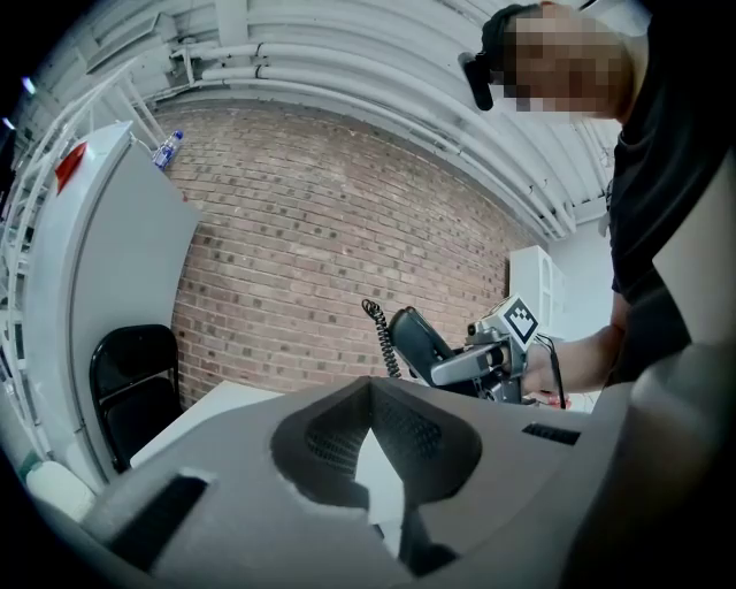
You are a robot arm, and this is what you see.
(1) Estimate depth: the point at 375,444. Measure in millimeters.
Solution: The depth is 506 mm.
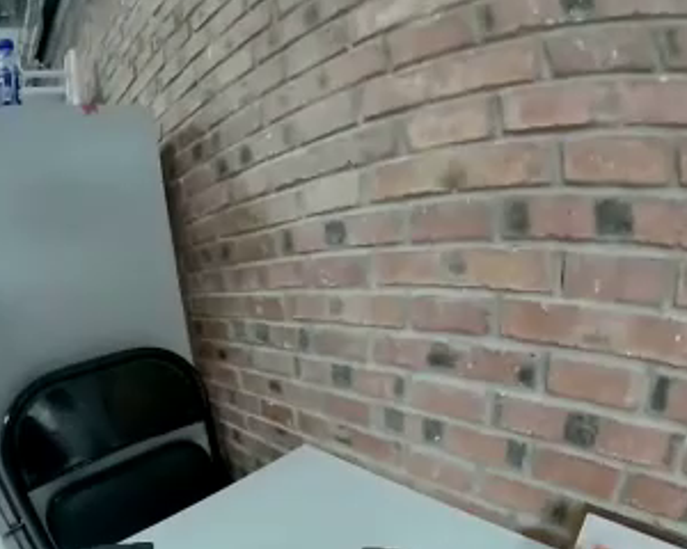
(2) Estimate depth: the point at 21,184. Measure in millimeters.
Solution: The depth is 489 mm.
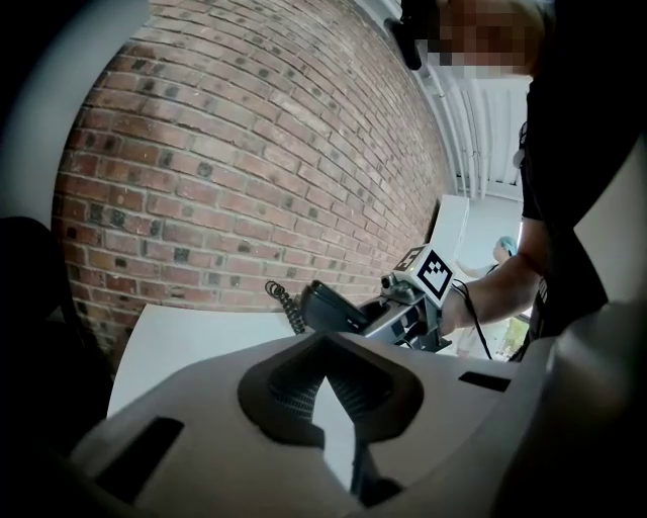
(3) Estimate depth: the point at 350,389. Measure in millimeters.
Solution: The depth is 74 mm.
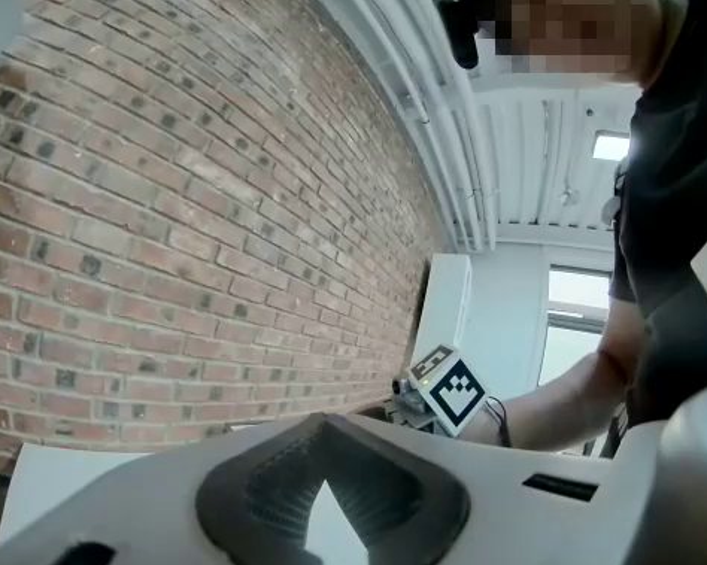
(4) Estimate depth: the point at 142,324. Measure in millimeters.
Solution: The depth is 348 mm.
